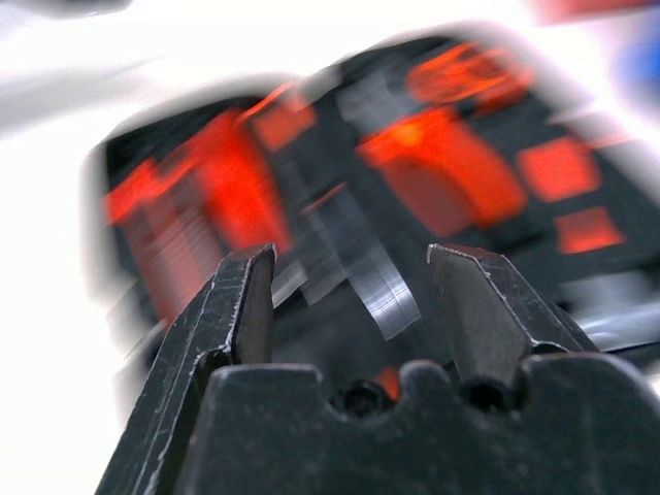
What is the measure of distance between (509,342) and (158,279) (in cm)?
16.7

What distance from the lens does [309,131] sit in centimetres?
22.8

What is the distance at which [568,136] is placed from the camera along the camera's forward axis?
219 millimetres

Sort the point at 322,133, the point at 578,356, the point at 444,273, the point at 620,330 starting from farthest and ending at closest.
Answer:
the point at 322,133
the point at 620,330
the point at 444,273
the point at 578,356

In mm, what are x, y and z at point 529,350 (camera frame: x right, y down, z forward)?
(30, 16, 61)

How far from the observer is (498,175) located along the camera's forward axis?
210 mm

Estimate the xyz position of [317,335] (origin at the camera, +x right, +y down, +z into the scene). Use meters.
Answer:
(-0.004, 0.039, 0.174)

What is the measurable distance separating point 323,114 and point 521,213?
11.8cm

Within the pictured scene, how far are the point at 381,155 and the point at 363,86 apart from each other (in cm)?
5.4

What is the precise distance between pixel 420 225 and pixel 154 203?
13.5 cm

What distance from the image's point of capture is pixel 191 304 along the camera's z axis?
7.2 cm

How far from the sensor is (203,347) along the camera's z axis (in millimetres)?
62

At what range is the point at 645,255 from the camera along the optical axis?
0.191 meters

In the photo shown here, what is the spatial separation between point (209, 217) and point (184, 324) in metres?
0.142

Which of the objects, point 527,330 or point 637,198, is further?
point 637,198

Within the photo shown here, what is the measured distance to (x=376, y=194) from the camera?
8.17 inches

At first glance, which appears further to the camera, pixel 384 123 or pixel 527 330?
pixel 384 123

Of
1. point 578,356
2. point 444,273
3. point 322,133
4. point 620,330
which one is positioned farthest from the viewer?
point 322,133

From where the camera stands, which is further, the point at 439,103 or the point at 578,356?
the point at 439,103

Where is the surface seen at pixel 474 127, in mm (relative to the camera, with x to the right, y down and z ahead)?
(82, -65, 226)

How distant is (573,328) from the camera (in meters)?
0.065

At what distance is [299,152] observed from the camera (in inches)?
8.80
